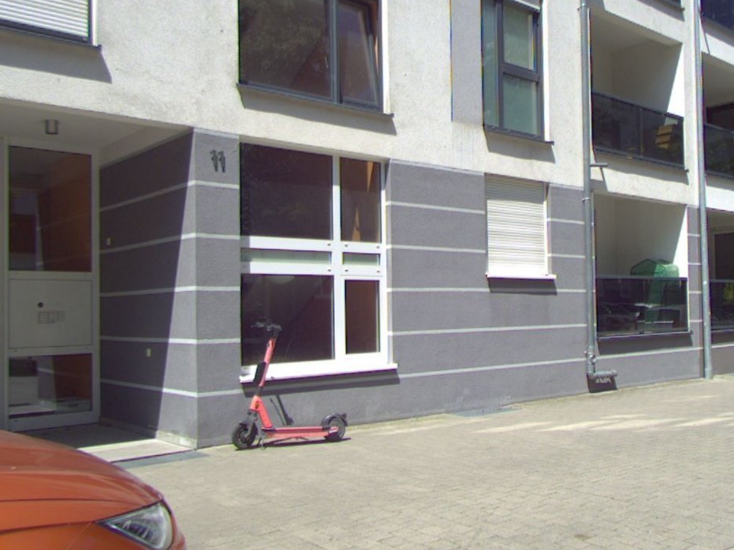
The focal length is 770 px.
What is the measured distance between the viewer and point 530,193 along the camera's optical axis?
10984 mm

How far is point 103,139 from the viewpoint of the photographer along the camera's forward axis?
9226 mm

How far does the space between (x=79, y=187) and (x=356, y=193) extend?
3.53 meters

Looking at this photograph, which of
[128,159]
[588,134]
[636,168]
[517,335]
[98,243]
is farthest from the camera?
[636,168]

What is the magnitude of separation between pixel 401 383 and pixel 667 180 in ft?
22.6

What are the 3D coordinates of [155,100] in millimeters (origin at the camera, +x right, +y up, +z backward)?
(-1994, 1582, -7385)

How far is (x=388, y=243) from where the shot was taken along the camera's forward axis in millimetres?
9247

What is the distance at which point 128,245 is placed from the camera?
8877 mm

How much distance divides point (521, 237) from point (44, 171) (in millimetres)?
6891

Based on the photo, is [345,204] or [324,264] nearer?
[324,264]

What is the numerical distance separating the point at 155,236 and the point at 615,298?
8984 millimetres

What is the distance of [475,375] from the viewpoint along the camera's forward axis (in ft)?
32.8

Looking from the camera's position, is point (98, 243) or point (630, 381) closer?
point (98, 243)

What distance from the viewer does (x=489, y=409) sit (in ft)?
32.2

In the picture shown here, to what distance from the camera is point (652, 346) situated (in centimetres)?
1270

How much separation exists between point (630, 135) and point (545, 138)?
4.37 meters

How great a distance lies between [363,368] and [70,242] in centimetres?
437

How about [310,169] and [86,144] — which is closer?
[86,144]

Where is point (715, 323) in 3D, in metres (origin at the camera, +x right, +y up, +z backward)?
(6.34, -0.85, -13.84)

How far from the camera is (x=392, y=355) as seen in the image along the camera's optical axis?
9.17 meters

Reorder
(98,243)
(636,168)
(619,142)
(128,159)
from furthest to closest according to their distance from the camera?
(619,142) > (636,168) > (98,243) > (128,159)

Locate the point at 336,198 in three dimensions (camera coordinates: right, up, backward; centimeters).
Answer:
(-40, 97, -1023)

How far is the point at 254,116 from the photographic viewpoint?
809cm
